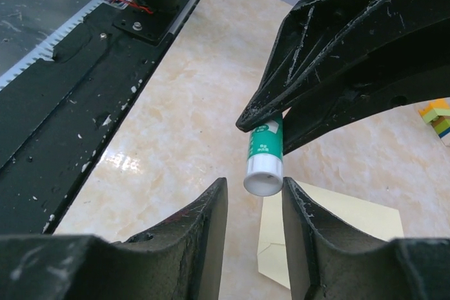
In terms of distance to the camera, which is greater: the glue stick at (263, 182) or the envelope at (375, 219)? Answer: envelope
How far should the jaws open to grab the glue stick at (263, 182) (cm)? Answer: 1.7
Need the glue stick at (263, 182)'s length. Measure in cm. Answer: 3.9
